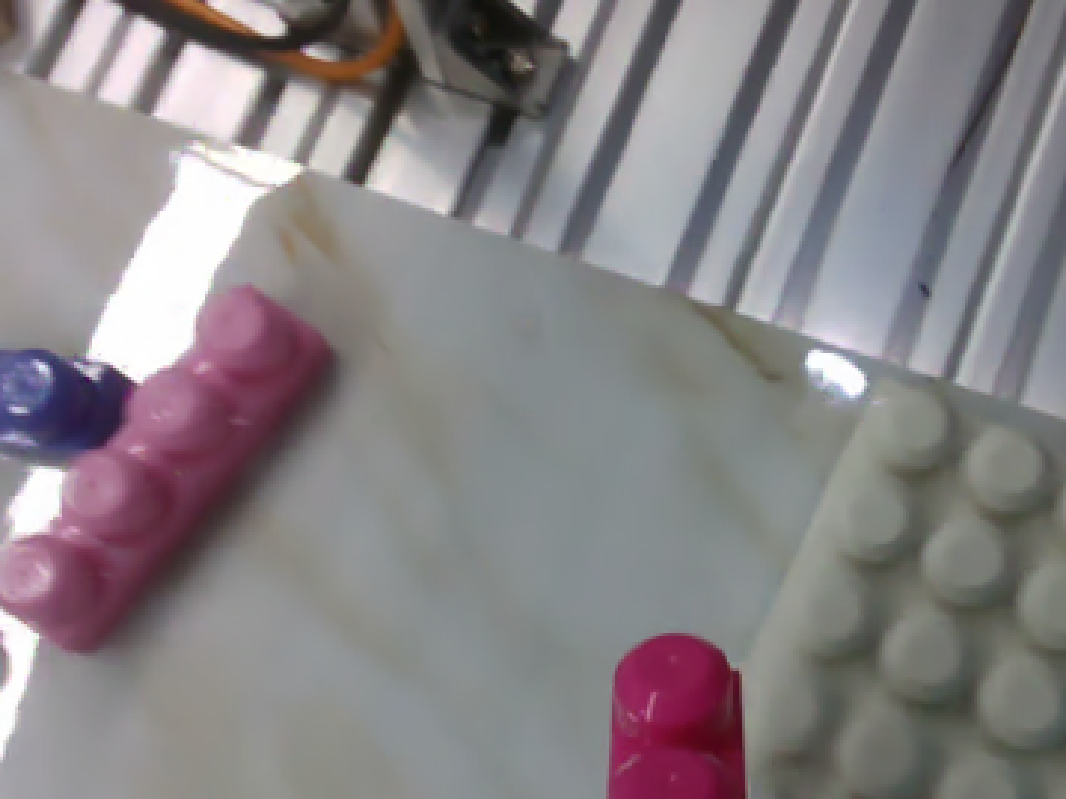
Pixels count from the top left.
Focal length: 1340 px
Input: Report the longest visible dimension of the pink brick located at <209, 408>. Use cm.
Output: 12.1 cm
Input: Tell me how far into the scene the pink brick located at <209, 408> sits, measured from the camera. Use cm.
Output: 41.4 cm
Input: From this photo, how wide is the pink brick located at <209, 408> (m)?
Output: 0.036 m
